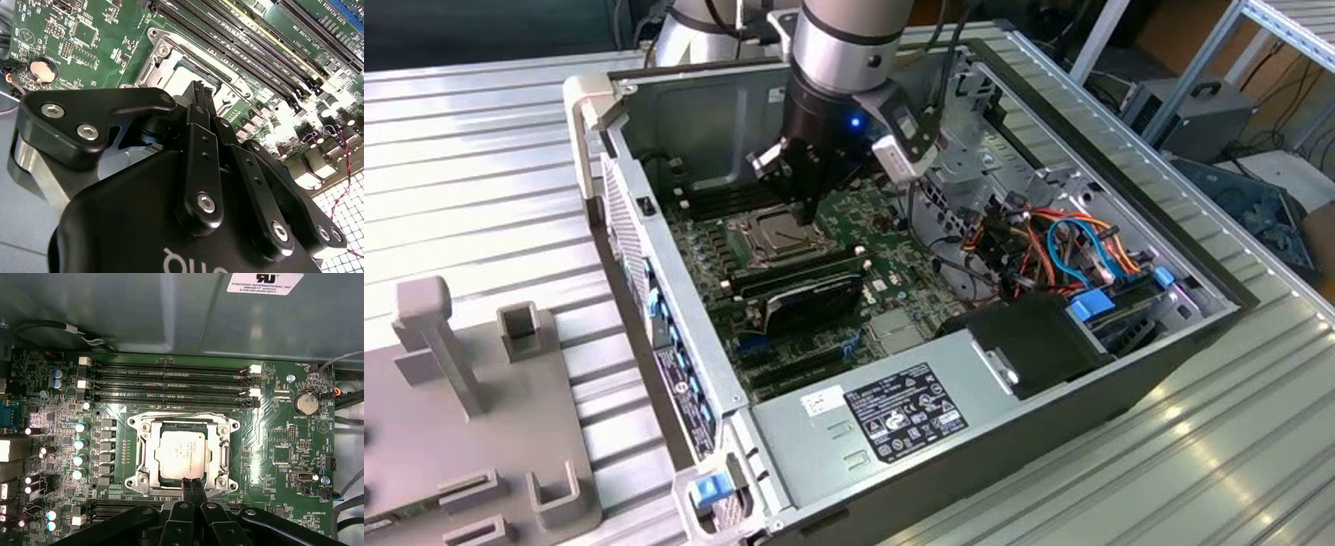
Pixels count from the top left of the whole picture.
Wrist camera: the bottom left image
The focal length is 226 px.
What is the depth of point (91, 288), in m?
0.12
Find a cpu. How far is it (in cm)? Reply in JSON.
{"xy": [182, 453], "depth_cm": 20.2}
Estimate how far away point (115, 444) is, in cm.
20.8
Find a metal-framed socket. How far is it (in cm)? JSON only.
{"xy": [140, 453], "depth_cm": 20.4}
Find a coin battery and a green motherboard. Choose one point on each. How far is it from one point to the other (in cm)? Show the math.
Coin battery: pixel (306, 404), depth: about 20.8 cm
Green motherboard: pixel (273, 437), depth: about 21.2 cm
Difference in the image plane: about 4.3 cm
Depth difference = 21.2 - 20.8 = 0.4 cm
Distance = sqrt(difference in the image plane^2 + depth difference^2) = sqrt(4.3^2 + 0.4^2) = 4.3 cm
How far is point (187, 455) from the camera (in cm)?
20.2
